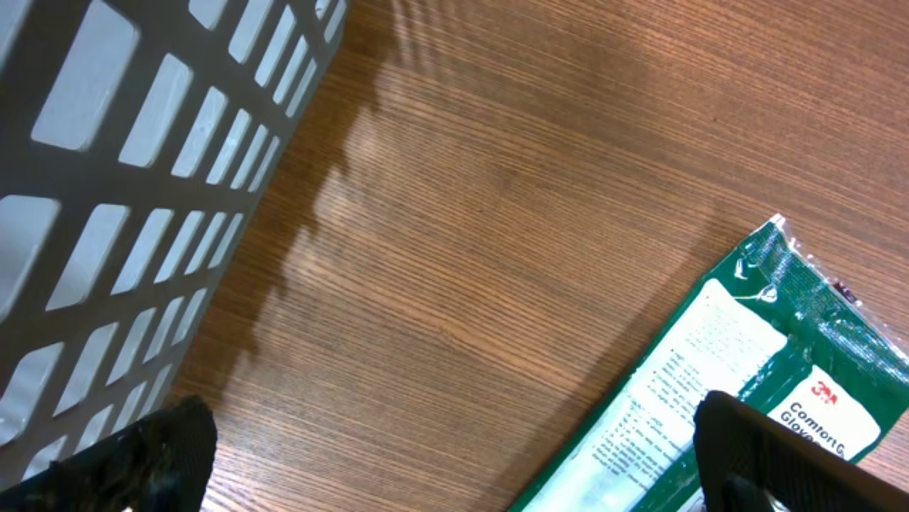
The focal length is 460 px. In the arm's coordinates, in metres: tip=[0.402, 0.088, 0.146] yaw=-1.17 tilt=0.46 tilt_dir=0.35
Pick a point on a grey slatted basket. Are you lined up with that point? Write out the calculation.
Grey slatted basket: pixel (156, 90)
Spot straight below the gripper: (445, 320)
Offset right in the image ≈ -0.067 m
Offset up in the image ≈ 0.070 m
Image right, in the arm's axes = (cos(yaw), sin(yaw)) = (cos(-1.17), sin(-1.17)) = (0.390, -0.921)
Image up, in the arm's axes = (-sin(yaw), cos(yaw)) = (0.921, 0.390)
Move = offset right × image right + offset up × image up = -0.067 × (0.390, -0.921) + 0.070 × (0.921, 0.390) = (0.038, 0.089) m
New position = tip + move = (0.402, 0.088) + (0.038, 0.089) = (0.440, 0.177) m
Distance to move = √(0.038² + 0.089²) = 0.097 m
Lined up (within 0.02 m)? 0.097 ≥ 0.02, so no
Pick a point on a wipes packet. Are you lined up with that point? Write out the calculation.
Wipes packet: pixel (771, 339)
Spot straight below the gripper: (445, 320)
Offset right in the image ≈ 0.176 m
Offset up in the image ≈ -0.007 m
Image right, in the arm's axes = (cos(yaw), sin(yaw)) = (cos(-1.17), sin(-1.17)) = (0.390, -0.921)
Image up, in the arm's axes = (-sin(yaw), cos(yaw)) = (0.921, 0.390)
Move = offset right × image right + offset up × image up = 0.176 × (0.390, -0.921) + (-0.007) × (0.921, 0.390) = (0.062, -0.165) m
New position = tip + move = (0.402, 0.088) + (0.062, -0.165) = (0.464, -0.077) m
Distance to move = √(0.062² + (-0.165)²) = 0.176 m
Lined up (within 0.02 m)? 0.176 ≥ 0.02, so no
